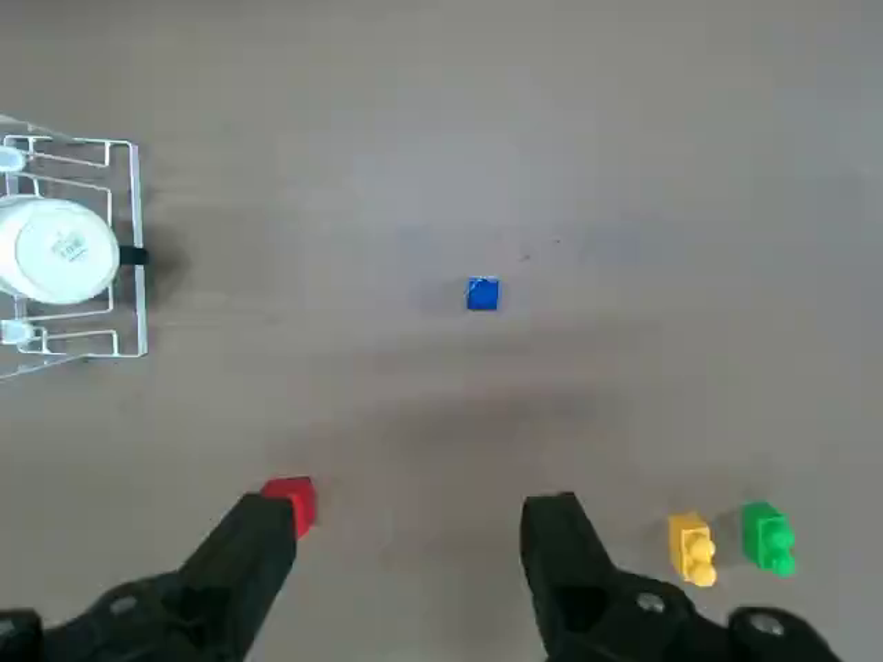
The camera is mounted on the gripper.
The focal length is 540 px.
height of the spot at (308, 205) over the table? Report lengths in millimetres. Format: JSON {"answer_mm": 0}
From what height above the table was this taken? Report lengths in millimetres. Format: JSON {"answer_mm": 582}
